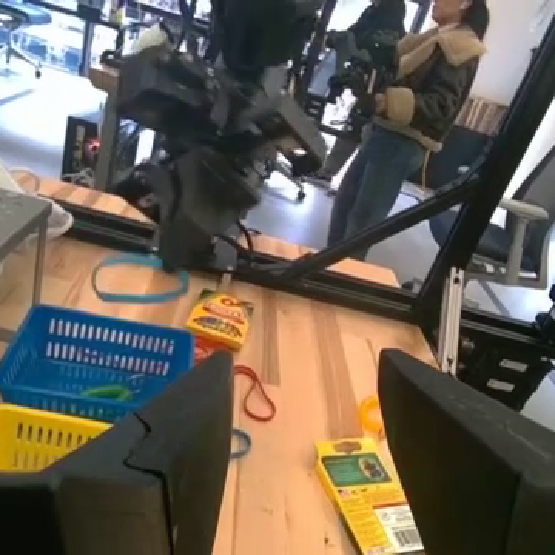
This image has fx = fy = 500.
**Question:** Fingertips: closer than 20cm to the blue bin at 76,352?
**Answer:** no

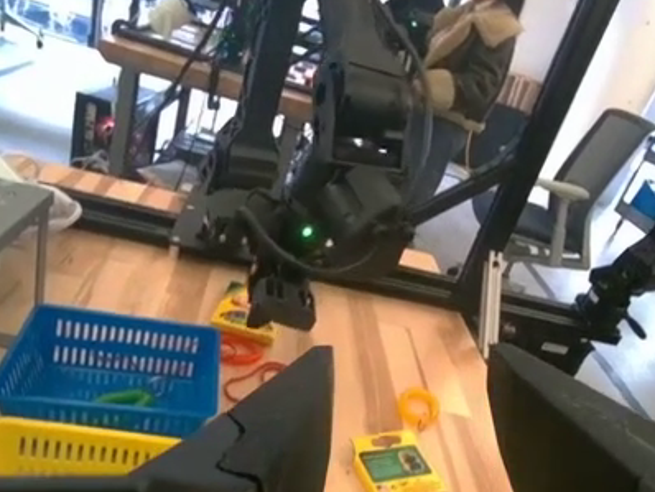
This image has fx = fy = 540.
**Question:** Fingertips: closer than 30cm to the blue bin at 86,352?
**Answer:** no

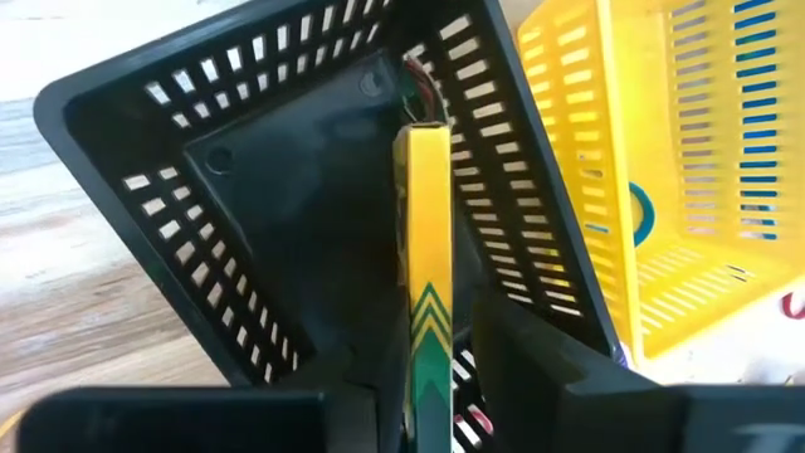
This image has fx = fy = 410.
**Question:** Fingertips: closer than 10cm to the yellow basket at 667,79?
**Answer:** no

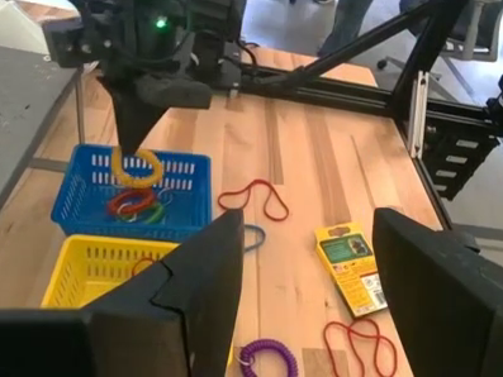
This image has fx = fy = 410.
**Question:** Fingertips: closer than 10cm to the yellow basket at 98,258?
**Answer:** no

